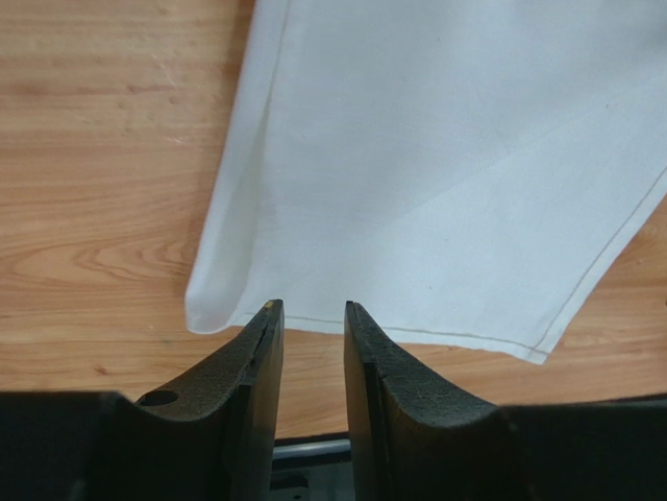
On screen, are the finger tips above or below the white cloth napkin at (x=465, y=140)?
Below.
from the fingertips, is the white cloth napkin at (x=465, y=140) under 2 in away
No.
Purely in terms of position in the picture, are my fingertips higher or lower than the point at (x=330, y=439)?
Higher.
